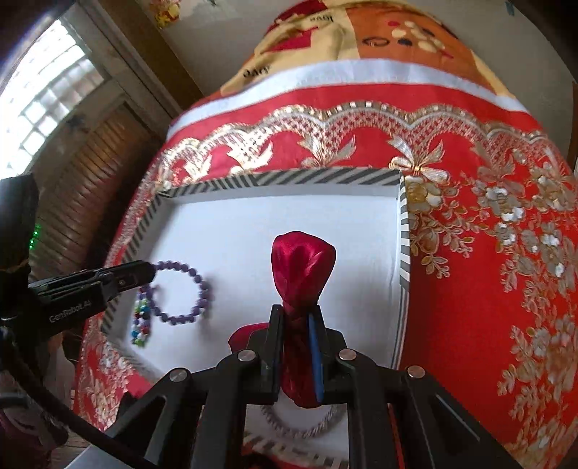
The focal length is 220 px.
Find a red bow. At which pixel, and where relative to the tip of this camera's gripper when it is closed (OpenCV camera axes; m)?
[302, 267], offset (0.004, -0.031, -0.025)

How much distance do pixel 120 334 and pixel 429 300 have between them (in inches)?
14.14

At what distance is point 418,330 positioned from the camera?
13.8 cm

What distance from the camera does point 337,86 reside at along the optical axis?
232 mm

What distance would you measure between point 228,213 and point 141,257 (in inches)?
6.02

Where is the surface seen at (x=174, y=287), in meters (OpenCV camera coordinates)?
(-0.136, 0.037, 0.233)

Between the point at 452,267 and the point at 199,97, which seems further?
the point at 199,97

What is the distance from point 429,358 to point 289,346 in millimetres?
106

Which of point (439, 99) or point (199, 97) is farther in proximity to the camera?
point (199, 97)

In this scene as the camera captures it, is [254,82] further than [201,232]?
Yes

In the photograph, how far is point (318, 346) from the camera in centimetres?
8.2

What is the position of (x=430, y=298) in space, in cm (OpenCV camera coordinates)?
(10.7, 3.2, 14.5)

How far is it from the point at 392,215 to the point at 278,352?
15.9 centimetres

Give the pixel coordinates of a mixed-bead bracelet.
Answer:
[142, 321]

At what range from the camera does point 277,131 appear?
26.3cm

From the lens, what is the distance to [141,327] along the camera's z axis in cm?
21.6

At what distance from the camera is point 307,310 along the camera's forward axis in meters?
0.109

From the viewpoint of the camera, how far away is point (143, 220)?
27.3 cm

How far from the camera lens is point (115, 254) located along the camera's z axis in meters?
0.336
